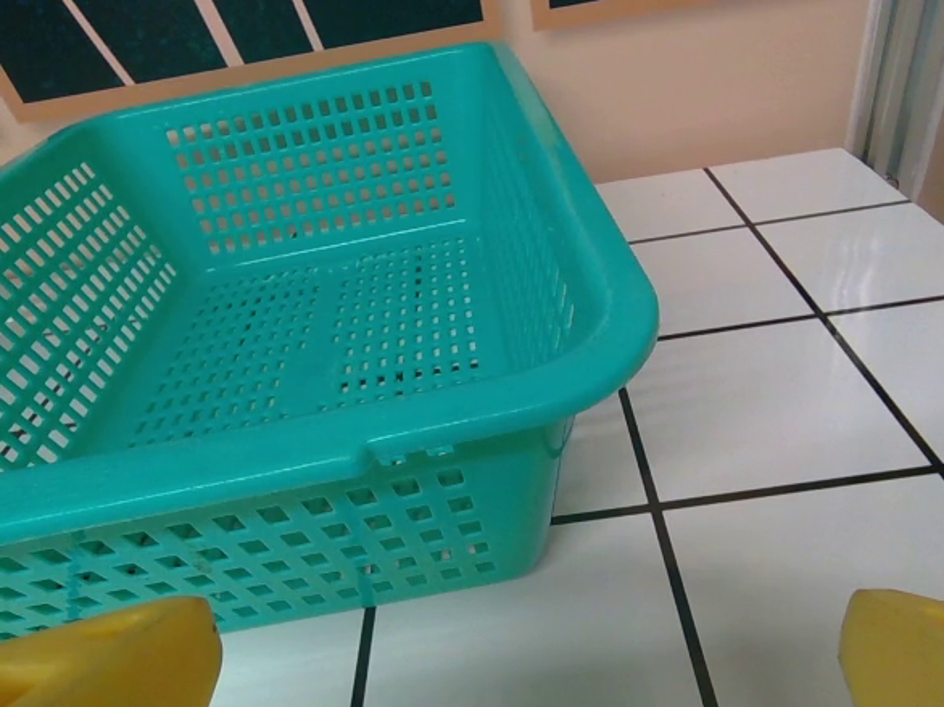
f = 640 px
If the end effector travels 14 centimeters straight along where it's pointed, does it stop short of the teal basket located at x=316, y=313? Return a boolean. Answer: true
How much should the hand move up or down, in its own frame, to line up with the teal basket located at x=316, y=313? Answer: down by 5 centimeters
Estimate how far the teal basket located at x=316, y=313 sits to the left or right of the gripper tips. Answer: left by 12 centimeters
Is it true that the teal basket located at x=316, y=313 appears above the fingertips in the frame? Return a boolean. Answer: true
